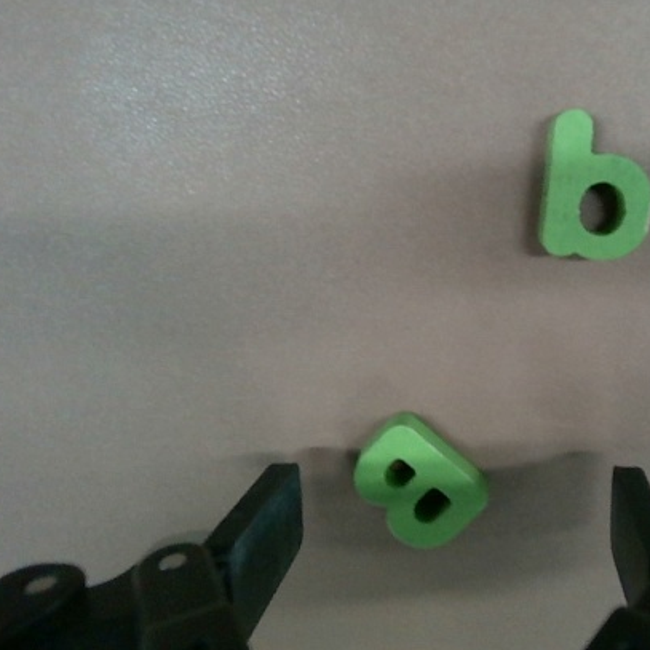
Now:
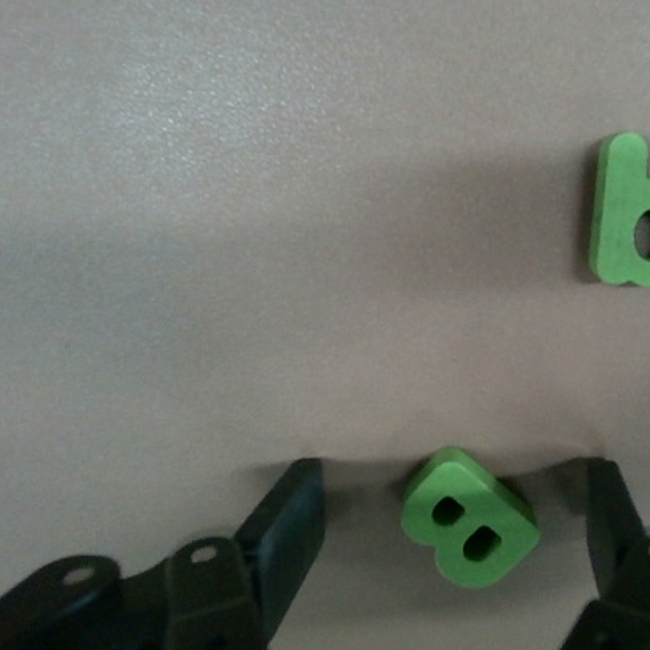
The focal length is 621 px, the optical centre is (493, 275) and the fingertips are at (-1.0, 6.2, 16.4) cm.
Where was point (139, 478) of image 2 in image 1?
[118, 461]
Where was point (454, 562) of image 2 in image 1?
[405, 523]
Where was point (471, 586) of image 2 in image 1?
[421, 547]
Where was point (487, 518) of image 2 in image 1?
[437, 481]
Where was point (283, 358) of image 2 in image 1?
[260, 347]
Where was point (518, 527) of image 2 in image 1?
[467, 490]
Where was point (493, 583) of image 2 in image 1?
[443, 544]
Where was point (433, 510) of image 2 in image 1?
[384, 472]
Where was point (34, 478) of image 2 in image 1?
[16, 461]
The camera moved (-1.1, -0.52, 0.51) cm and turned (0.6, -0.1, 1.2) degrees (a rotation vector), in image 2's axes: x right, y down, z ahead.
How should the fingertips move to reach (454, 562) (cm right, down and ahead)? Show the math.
Match in image 1: (405, 523)
Lens distortion: small
With the camera's turn undone = (405, 523) rotated by (-0.6, 0.1, -1.2) degrees = (411, 532)
Parallax in x = 411 − 454 = -43 px
Pixels from centre = 411 − 493 = -82 px
Depth = (focal length × move right − pixels from centre × move ahead) / parallax = (621 × (-1.1) − (-82) × 0.51) / (-43) = (-683.1 − (-41.82)) / (-43) = -641.28 / (-43) = 14.9 cm
Right of the camera = (x − centre x) × depth / focal length = (454 − 493) × 14.9 / 621 = -0.9 cm
Down from the camera = (y − centre y) × depth / focal length = (562 − 275) × 14.9 / 621 = 6.9 cm
From the fingertips = (right, down, depth) − fingertips = (-0.9, 6.9, 14.9) − (-1.0, 6.2, 16.4) = (0.1, 0.7, -1.5) cm
Would closing now pinch that exact spot? yes
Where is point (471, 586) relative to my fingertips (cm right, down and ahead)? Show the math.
Match in image 1: (421, 547)
Lens distortion: small
With the camera's turn undone = (421, 547) rotated by (-0.6, 0.1, -1.2) degrees = (428, 556)
Parallax in x = 428 − 471 = -43 px
Pixels from centre = 428 − 493 = -65 px
Depth = (focal length × move right − pixels from centre × move ahead) / parallax = (621 × (-1.1) − (-65) × 0.51) / (-43) = (-683.1 − (-33.15)) / (-43) = -649.95 / (-43) = 15.1 cm
Right of the camera = (x − centre x) × depth / focal length = (471 − 493) × 15.1 / 621 = -0.5 cm
Down from the camera = (y − centre y) × depth / focal length = (586 − 275) × 15.1 / 621 = 7.6 cm
From the fingertips = (right, down, depth) − fingertips = (-0.5, 7.6, 15.1) − (-1.0, 6.2, 16.4) = (0.5, 1.4, -1.3) cm
Would closing now pinch that exact spot? maybe
